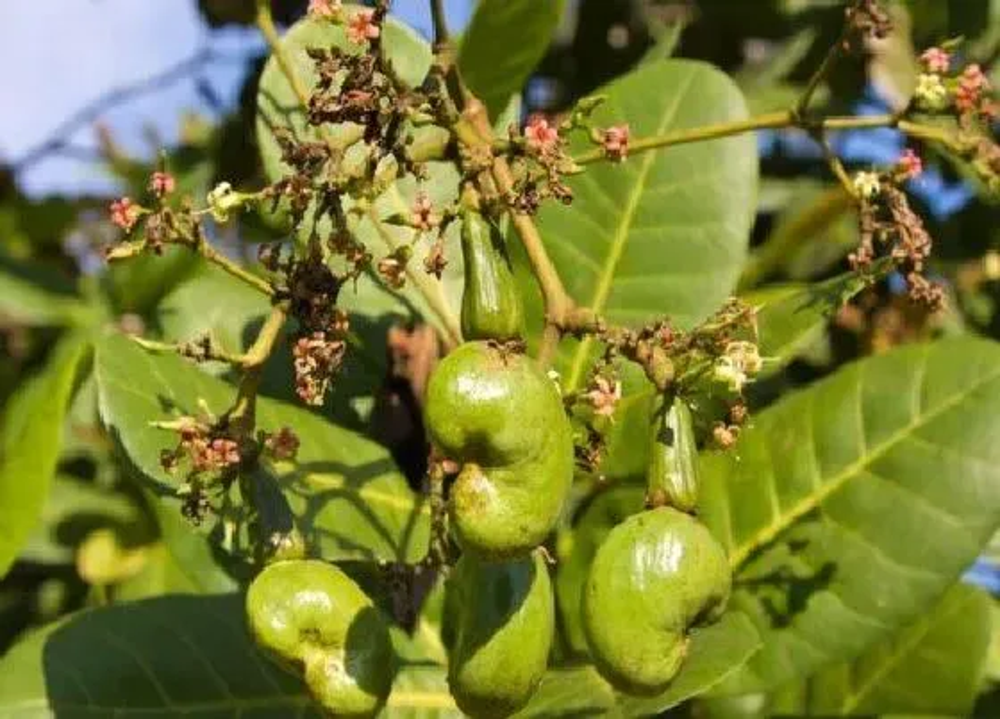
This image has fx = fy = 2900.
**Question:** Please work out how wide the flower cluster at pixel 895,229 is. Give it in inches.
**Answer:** 0.6 inches

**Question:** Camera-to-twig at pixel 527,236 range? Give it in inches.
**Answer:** 20.6 inches

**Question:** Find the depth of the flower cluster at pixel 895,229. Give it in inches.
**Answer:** 21.7 inches

